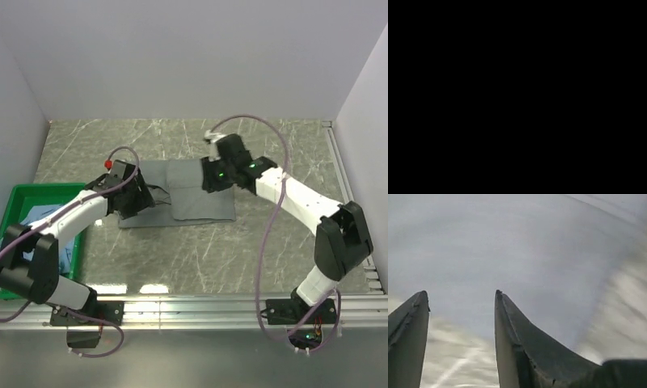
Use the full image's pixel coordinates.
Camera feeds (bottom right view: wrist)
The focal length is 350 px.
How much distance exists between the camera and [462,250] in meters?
0.263

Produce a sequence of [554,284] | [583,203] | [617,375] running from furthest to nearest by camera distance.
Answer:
[554,284] > [583,203] > [617,375]

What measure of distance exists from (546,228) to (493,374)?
126mm

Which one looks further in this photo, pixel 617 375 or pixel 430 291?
pixel 430 291

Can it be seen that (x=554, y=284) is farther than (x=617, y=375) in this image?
Yes

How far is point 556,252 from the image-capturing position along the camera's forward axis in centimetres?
25.3

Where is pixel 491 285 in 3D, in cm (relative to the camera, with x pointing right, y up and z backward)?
(-2.0, 0.4, -26.8)

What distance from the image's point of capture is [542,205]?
0.801ft

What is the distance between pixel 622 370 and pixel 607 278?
0.224 metres

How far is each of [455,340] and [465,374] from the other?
3.1 cm

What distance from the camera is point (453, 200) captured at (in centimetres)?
25.2

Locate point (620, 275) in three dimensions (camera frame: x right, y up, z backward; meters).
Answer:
(0.070, 0.011, -0.251)

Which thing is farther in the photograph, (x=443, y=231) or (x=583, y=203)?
(x=443, y=231)

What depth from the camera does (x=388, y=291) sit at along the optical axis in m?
0.283

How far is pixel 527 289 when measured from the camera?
10.42 inches

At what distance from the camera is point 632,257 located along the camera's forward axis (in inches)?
9.70

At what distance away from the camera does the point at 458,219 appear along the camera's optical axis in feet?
0.839

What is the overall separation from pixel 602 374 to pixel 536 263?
0.222 metres

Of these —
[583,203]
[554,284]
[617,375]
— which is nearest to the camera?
[617,375]

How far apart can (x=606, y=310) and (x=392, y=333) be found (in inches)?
7.55

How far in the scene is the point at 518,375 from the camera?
7.5 cm

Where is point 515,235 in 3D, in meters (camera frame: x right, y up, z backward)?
(-0.002, 0.041, -0.253)
